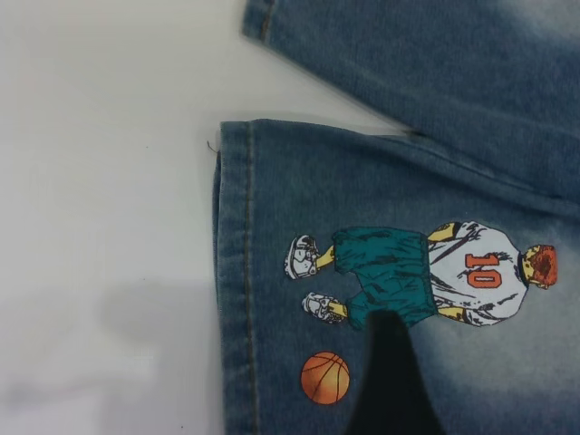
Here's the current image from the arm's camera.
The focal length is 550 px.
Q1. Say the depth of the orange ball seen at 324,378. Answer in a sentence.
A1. The camera is separated from the orange ball seen at 324,378 by 0.300 m.

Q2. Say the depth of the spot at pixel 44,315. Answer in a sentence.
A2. The camera is separated from the spot at pixel 44,315 by 0.280 m.

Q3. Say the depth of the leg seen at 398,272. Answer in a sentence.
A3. The camera is separated from the leg seen at 398,272 by 0.323 m.

